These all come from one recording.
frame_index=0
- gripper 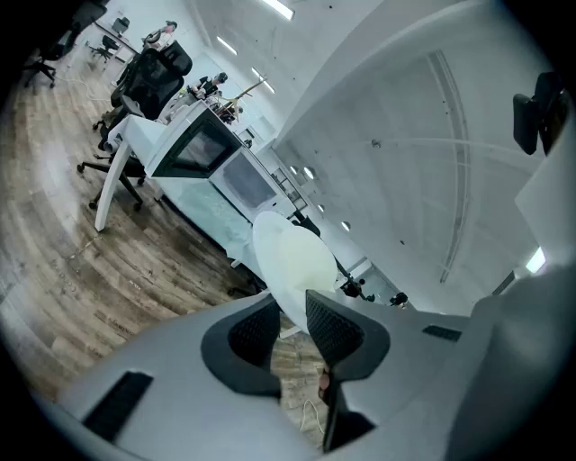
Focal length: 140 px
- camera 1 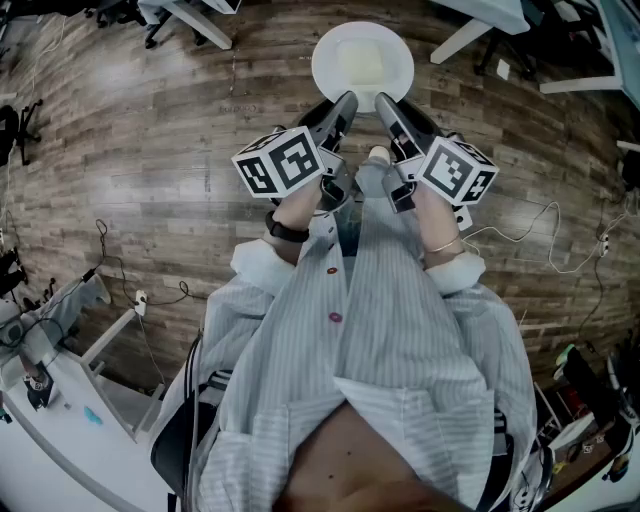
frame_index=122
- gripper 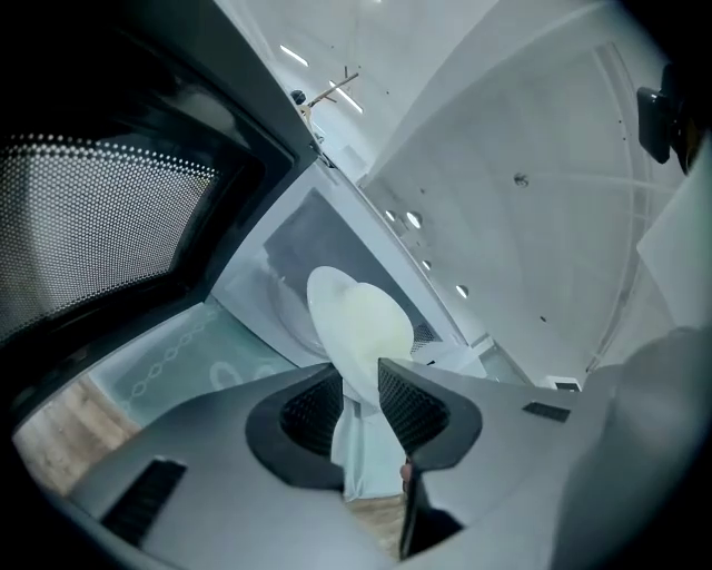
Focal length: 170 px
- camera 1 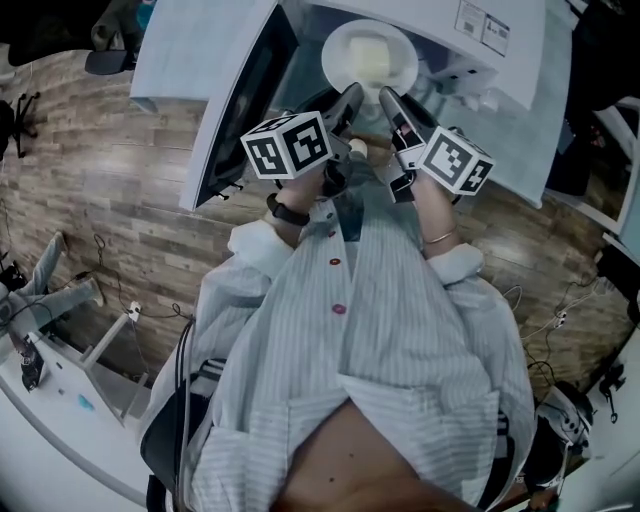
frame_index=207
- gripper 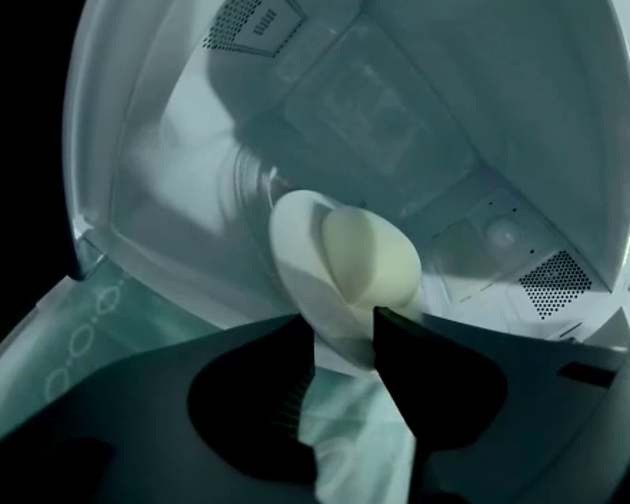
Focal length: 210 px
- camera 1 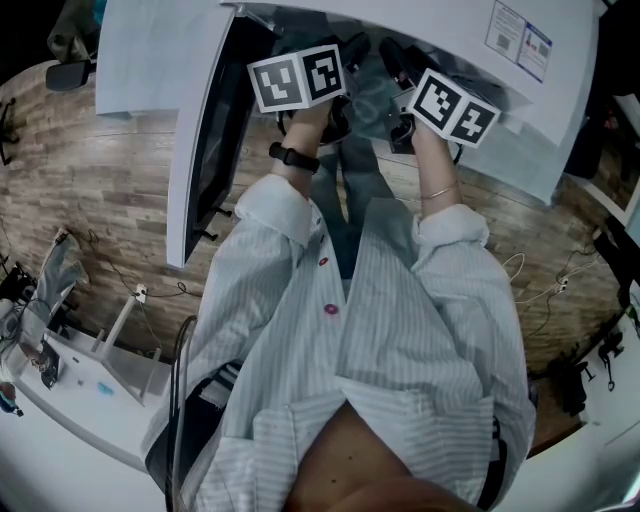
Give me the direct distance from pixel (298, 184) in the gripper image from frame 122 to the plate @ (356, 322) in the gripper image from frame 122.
approximately 148 millimeters
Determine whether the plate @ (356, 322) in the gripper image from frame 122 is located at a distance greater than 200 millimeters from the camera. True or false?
false
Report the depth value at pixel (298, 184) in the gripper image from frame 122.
approximately 154 millimeters
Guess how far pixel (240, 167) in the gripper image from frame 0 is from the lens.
approximately 602 millimeters
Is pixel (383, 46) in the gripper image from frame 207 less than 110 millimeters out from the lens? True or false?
false
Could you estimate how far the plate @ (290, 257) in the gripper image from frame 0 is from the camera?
approximately 132 millimeters
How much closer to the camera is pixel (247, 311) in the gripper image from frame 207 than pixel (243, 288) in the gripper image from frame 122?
80 millimeters
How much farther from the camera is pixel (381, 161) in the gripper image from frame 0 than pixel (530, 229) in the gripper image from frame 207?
2381 millimeters
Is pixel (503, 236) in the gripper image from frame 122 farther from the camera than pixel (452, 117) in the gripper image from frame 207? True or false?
true
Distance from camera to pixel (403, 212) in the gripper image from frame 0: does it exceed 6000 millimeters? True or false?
false
